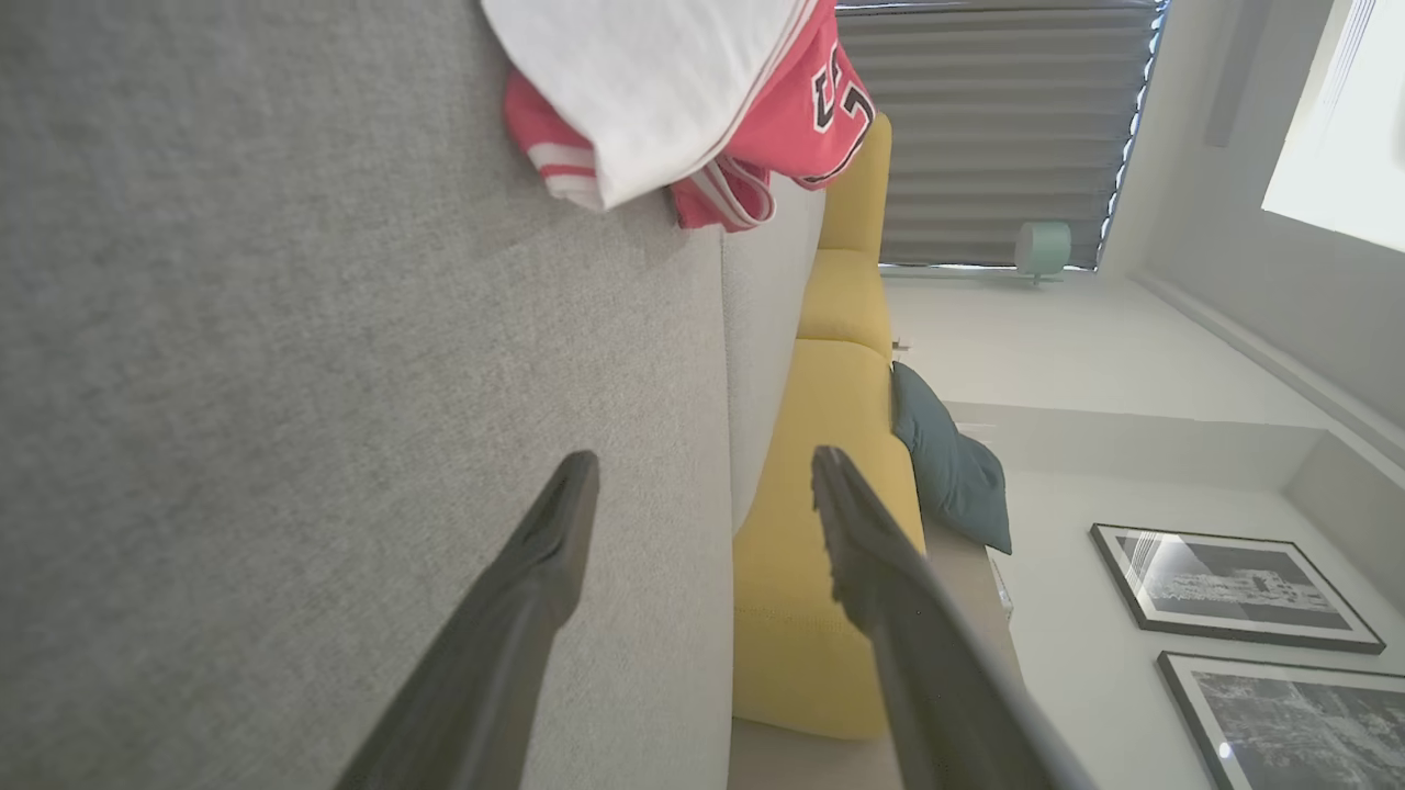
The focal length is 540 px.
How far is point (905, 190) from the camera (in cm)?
343.5
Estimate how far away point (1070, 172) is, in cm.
316.7
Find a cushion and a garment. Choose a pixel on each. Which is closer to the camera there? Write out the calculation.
Cushion: pixel (958, 473), depth: about 136.3 cm
Garment: pixel (797, 138), depth: about 21.2 cm
Compare the depths: 21.2 < 136.3
Closer to the camera: garment
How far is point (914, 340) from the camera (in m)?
2.548
